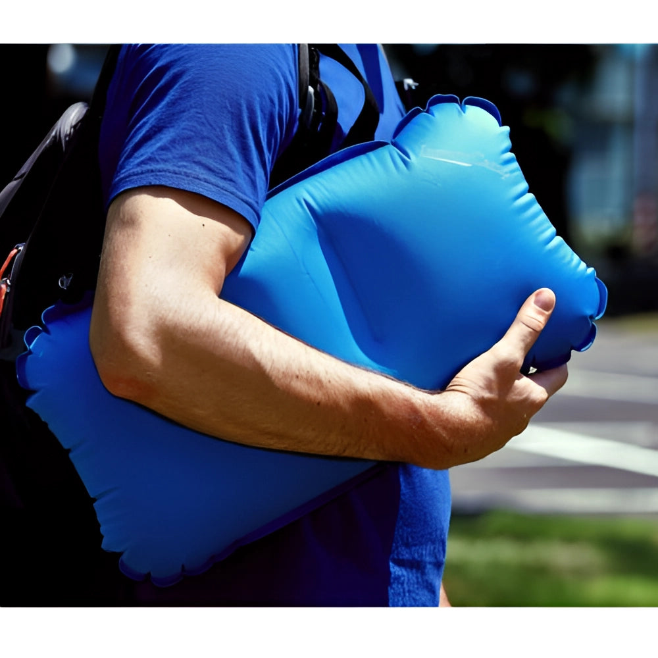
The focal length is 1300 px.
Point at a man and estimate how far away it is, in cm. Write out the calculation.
Position in the image: (256, 368)
Opposite edges: (137, 49), (410, 601)
Size in pixels = √((410 − 137)² + (601 − 49)²) = 616 px
True size ≈ 45.3 cm
Depth = focal length × true size / size in pixels = 1300 × 45.3 / 616 = 95.6 cm
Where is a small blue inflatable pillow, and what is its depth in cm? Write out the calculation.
Position in the image: (340, 293)
Opposite edges: (95, 499), (522, 183)
Size in pixels = √((522 − 95)² + (499 − 183)²) = 531 px
True size ≈ 42.3 cm
Depth = focal length × true size / size in pixels = 1300 × 42.3 / 531 = 103.6 cm
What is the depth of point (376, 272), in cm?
104.4
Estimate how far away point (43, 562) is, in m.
1.118
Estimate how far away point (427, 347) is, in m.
1.045
